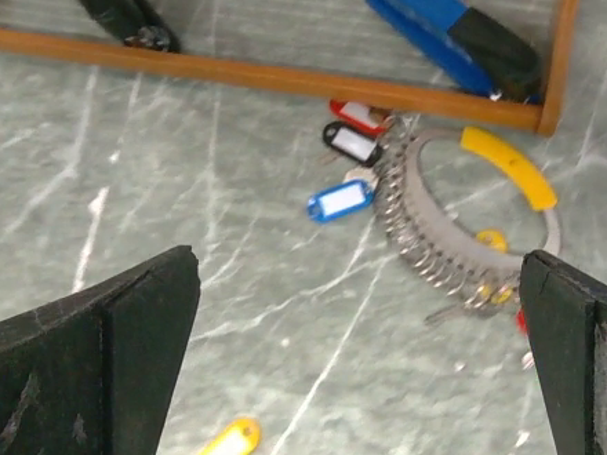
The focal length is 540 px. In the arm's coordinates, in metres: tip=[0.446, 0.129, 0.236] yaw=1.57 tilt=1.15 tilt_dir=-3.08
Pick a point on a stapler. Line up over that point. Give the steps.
Stapler: at (484, 57)
Going straight down, the gripper lands at: (415, 307)
Offset right in the picture ≈ 0.049 m
Offset up in the picture ≈ 0.153 m
Picture right, in the arm's axes = (cos(yaw), sin(yaw)) = (cos(1.57), sin(1.57)) = (0.001, 1.000)
Picture up, in the arm's axes = (-sin(yaw), cos(yaw)) = (-1.000, 0.001)
Move = offset right · picture right + offset up · picture up = 0.049 · (0.001, 1.000) + 0.153 · (-1.000, 0.001) = (-0.153, 0.049) m
Goal = tip + move = (0.446, 0.129) + (-0.153, 0.049) = (0.293, 0.178) m
Length of the move = √((-0.153)² + 0.049²) = 0.161 m
Lined up to begin with (within 0.02 m)? 0.161 ≥ 0.02, so no
